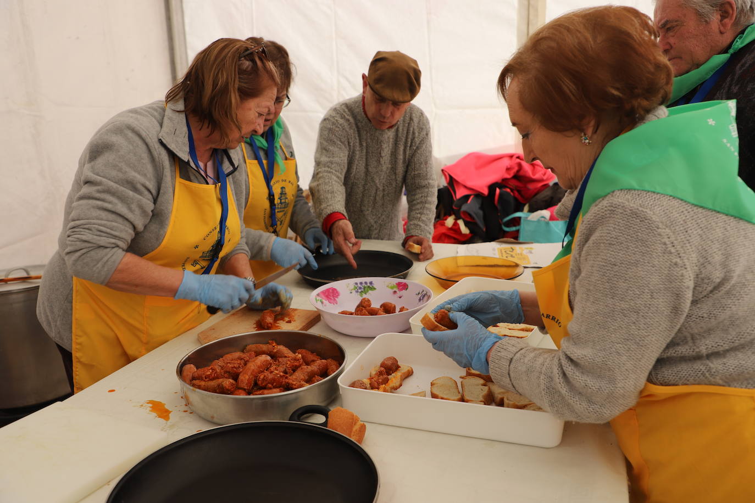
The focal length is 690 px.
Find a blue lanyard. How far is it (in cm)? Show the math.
Position in the image: (223, 199)
Endpoints: (187, 116), (209, 273)
Span in pixels = sqrt((209 - 187)**2 + (273 - 116)**2) = 159 px
Actual span ~ 36.6 cm
Distance from the camera = focal length * actual span / span in pixels = 690 * 36.6 / 159 = 158.8 cm
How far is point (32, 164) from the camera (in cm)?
246.5
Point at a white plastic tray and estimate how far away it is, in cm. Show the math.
Position in the image: (436, 407)
Endpoints: (347, 368), (560, 440)
Span in pixels = sqrt((560 - 347)**2 + (440 - 368)**2) = 225 px
Actual span ~ 36.2 cm
Distance from the camera = focal length * actual span / span in pixels = 690 * 36.2 / 225 = 111.0 cm
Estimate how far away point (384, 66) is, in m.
2.070
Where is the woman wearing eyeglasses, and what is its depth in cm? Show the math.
Position in the image: (161, 219)
Endpoints: (76, 388), (248, 44)
Span in pixels = sqrt((248 - 76)**2 + (388 - 44)**2) = 385 px
Actual span ~ 82.7 cm
Distance from the camera = focal length * actual span / span in pixels = 690 * 82.7 / 385 = 148.2 cm
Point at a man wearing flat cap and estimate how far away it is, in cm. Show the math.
Position in the image: (376, 162)
Endpoints: (355, 266), (387, 52)
Span in pixels = sqrt((387 - 355)**2 + (266 - 52)**2) = 216 px
Actual span ~ 71.8 cm
Distance from the camera = focal length * actual span / span in pixels = 690 * 71.8 / 216 = 229.4 cm
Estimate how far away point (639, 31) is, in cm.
98.1
